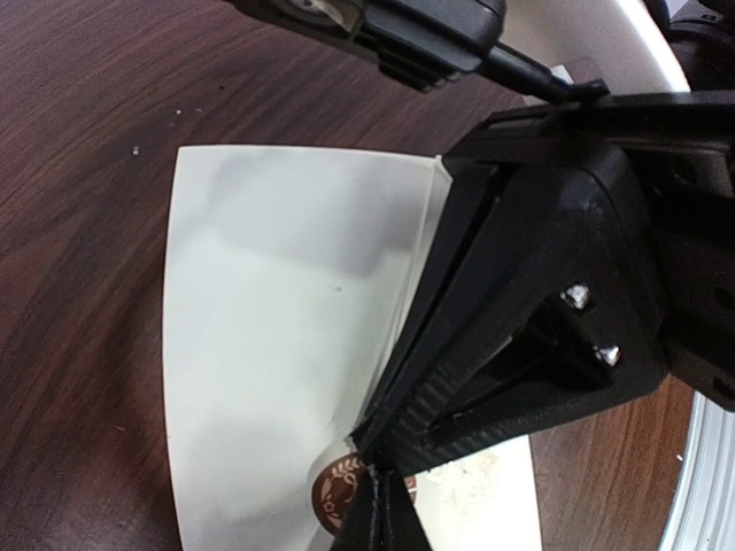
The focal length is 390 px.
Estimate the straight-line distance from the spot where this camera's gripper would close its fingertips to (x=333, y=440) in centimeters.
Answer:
1.8

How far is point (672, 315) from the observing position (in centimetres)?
7.2

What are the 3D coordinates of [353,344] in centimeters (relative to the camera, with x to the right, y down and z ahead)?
(-0.7, 1.7, 11.1)

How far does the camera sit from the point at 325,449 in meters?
0.098

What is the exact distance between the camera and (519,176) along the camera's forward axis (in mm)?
72

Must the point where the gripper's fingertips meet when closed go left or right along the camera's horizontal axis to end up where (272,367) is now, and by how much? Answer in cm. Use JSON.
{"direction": "left", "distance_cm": 3.0}

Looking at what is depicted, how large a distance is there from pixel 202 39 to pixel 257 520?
18.3 centimetres

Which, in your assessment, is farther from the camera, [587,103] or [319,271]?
[319,271]

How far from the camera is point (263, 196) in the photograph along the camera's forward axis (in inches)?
4.65

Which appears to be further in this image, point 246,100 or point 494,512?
point 246,100

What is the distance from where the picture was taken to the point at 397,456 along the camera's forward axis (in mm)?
89

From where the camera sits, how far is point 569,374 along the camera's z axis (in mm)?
90

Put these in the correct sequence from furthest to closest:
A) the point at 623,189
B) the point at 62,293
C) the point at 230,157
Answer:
1. the point at 230,157
2. the point at 62,293
3. the point at 623,189

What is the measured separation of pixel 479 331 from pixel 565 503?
9.6 centimetres

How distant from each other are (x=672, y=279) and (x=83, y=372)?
0.481 ft

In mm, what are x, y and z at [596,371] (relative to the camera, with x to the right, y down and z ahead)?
(54, 21, 84)

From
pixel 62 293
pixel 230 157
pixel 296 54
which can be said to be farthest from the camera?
pixel 296 54

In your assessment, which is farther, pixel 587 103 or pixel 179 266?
pixel 179 266

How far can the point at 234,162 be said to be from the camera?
119mm

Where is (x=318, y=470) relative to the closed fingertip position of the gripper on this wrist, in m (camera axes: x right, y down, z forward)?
(-0.017, -0.004, 0.002)

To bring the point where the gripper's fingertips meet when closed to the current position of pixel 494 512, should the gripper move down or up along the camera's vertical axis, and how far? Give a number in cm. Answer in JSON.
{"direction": "down", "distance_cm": 1.9}

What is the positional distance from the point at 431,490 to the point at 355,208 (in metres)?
0.092

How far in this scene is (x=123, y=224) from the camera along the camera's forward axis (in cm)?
10.0

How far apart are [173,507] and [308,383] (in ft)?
0.169

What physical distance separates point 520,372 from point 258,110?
0.413 ft

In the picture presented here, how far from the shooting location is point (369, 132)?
14.2 centimetres

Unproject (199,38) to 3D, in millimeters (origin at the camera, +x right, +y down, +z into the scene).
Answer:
(-79, -110, 134)
